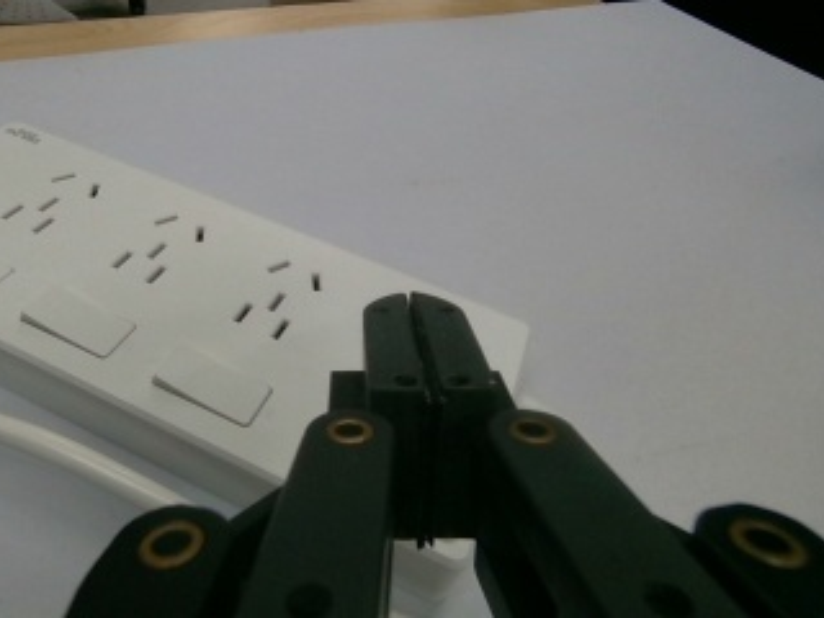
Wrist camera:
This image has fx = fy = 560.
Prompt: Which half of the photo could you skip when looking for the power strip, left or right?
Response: right

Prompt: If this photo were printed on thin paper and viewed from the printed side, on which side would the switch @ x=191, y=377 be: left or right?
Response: left

